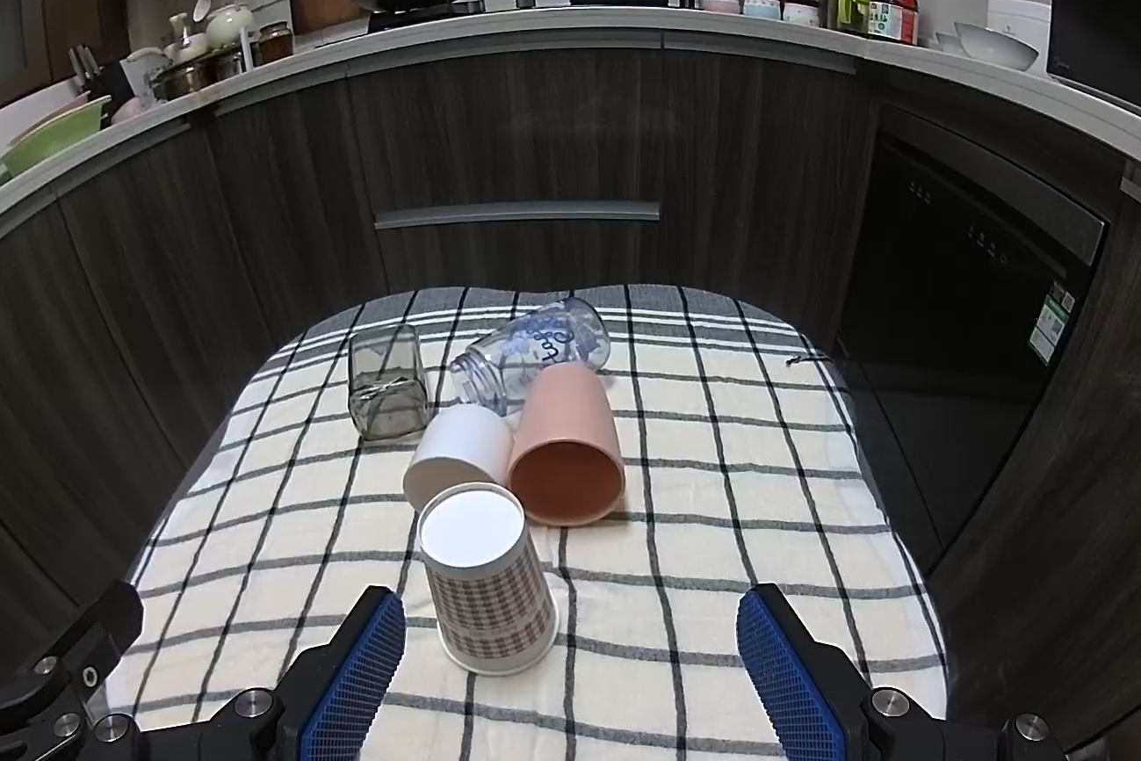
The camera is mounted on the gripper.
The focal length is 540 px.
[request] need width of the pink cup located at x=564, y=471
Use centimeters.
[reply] approx. 6.3 cm
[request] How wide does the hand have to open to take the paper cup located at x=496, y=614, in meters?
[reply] approx. 0.054 m
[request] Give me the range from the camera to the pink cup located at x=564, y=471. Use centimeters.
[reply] approx. 36.9 cm
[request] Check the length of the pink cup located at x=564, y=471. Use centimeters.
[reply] approx. 11.7 cm
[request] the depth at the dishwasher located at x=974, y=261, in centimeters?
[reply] approx. 52.6 cm
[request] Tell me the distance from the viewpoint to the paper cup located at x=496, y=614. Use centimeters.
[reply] approx. 25.1 cm
